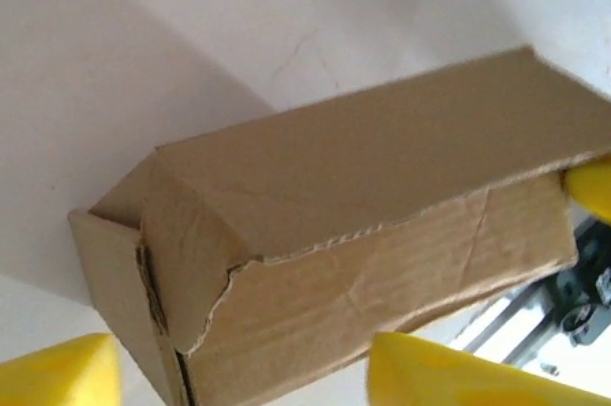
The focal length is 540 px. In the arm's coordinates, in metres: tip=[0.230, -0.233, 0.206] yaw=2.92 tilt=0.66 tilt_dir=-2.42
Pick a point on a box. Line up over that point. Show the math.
Box: pixel (250, 256)
Where the gripper would land: (196, 330)
Offset right in the image ≈ 0.002 m
Offset up in the image ≈ 0.019 m
Image right, in the arm's axes = (cos(yaw), sin(yaw)) = (cos(2.92), sin(2.92)) = (-0.976, 0.220)
Image up, in the arm's axes = (-sin(yaw), cos(yaw)) = (-0.220, -0.976)
Move = offset right × image right + offset up × image up = 0.002 × (-0.976, 0.220) + 0.019 × (-0.220, -0.976) = (-0.006, -0.018) m
New position = tip + move = (0.230, -0.233) + (-0.006, -0.018) = (0.224, -0.251) m
Length of the move = √((-0.006)² + (-0.018)²) = 0.019 m
Lined up before moving (within 0.02 m)? 0.019 < 0.02, so yes
